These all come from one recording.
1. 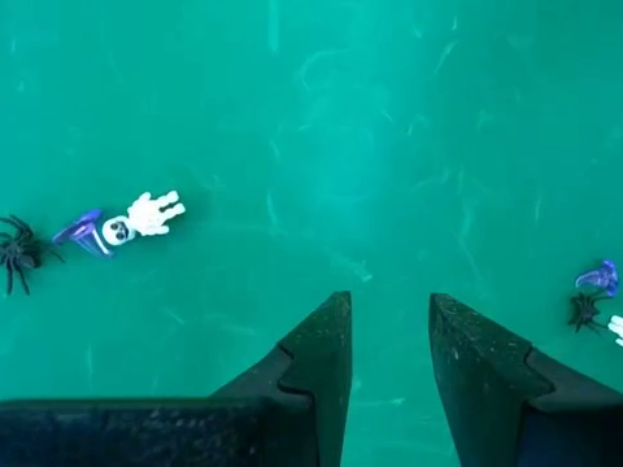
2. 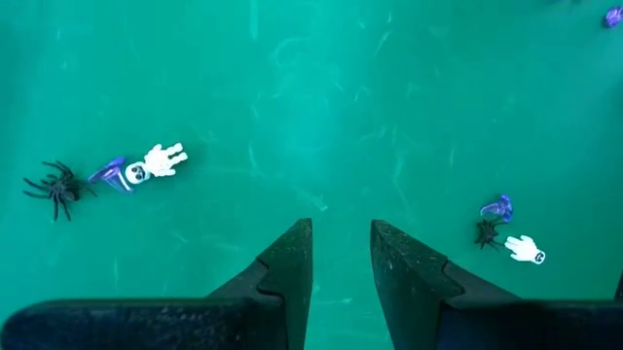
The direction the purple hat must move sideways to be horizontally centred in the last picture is left.
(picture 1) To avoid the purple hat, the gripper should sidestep left.
